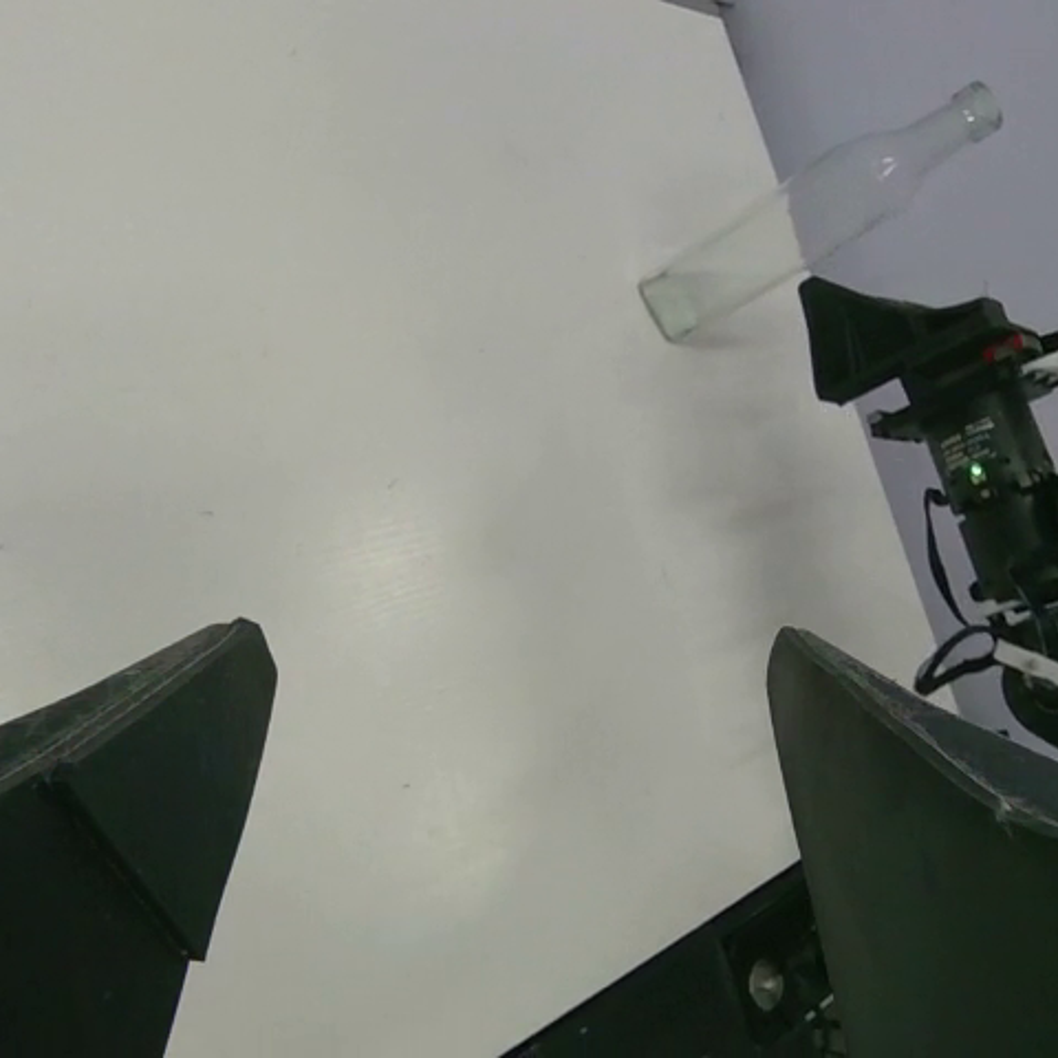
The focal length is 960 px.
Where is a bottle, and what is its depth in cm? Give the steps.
Pixel: (834, 199)
Opposite edges: (654, 316), (993, 98)
Size in pixels = sqrt((993 - 654)^2 + (316 - 98)^2) = 403 px
Physical size ≈ 26.2 cm
Depth = focal length * physical size / size in pixels = 960 * 26.2 / 403 = 62.4 cm
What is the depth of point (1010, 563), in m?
0.483
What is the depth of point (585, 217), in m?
0.694
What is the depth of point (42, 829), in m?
0.084
